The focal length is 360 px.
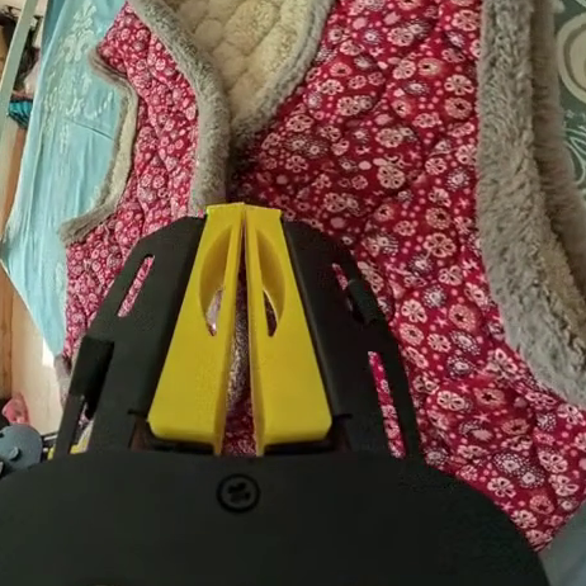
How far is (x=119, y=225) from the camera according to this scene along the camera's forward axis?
1.051 ft

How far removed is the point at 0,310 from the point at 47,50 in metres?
2.780

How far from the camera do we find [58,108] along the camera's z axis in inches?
19.21

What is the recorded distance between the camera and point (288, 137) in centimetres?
19.9

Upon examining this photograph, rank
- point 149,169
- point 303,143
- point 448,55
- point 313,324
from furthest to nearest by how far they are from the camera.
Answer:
point 149,169
point 303,143
point 448,55
point 313,324

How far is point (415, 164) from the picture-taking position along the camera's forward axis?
0.164m

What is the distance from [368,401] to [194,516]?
0.039 m

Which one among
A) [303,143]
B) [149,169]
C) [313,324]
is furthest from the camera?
[149,169]

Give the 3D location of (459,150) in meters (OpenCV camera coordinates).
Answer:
(0.080, -0.063, 0.149)

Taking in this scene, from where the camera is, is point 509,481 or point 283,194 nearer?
point 509,481

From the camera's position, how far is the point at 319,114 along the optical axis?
18.7 centimetres

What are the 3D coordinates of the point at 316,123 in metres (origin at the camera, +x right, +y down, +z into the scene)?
(0.016, -0.097, 0.191)

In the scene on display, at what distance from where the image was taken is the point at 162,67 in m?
0.247

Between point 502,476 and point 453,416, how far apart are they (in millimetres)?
42

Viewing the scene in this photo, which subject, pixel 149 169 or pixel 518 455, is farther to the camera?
pixel 149 169

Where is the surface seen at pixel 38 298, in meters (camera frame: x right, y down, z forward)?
(-0.466, 0.029, 0.554)

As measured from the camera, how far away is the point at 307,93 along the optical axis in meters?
0.189

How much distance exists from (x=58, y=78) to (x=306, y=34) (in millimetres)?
599

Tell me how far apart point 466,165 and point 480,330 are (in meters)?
0.074

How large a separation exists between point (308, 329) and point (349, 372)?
0.014 m

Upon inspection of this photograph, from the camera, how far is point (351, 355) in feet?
0.256

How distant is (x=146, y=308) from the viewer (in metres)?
0.079
